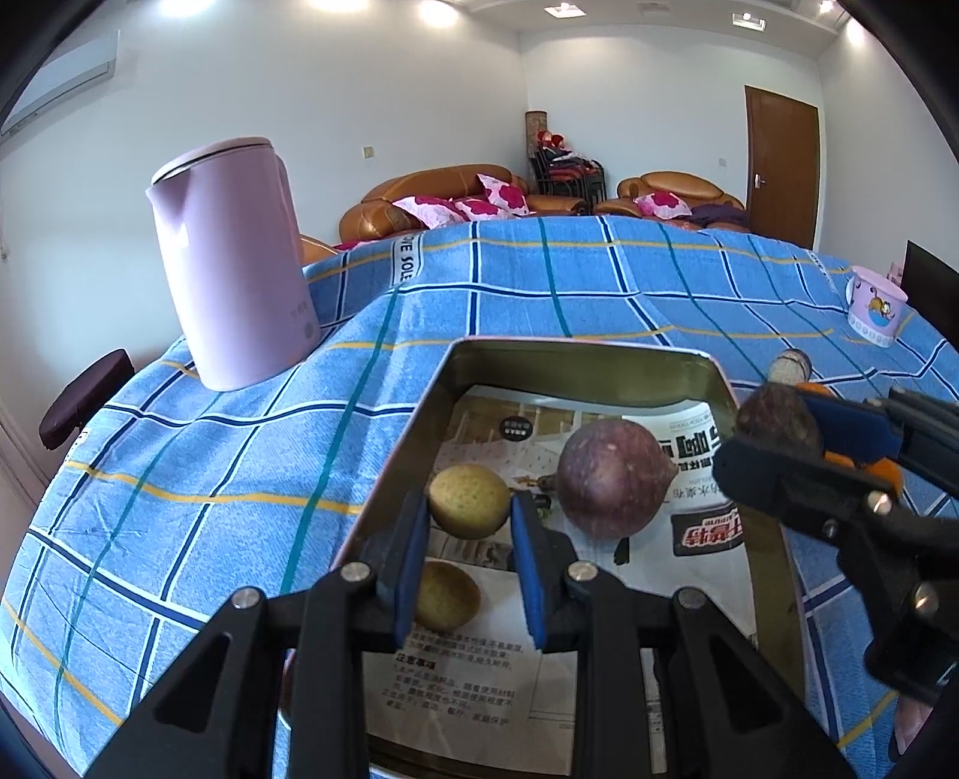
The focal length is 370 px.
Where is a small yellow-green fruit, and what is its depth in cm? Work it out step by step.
Position in the image: (469, 501)
Opposite edges: (428, 501), (509, 501)
Size in pixels = 509 − 428 = 81 px
Physical size ≈ 2.6 cm
Distance from the camera = focal length × physical size ÷ size in pixels = 370 × 2.6 ÷ 81 = 11.9 cm
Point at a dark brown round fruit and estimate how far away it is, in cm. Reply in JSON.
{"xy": [777, 420], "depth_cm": 7.2}
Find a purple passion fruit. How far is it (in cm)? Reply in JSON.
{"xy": [612, 478], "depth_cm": 12.3}
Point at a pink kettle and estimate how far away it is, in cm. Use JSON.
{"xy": [231, 258], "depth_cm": 23.0}
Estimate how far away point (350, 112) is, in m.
1.847
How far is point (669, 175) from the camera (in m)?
2.746
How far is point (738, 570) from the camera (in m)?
0.112
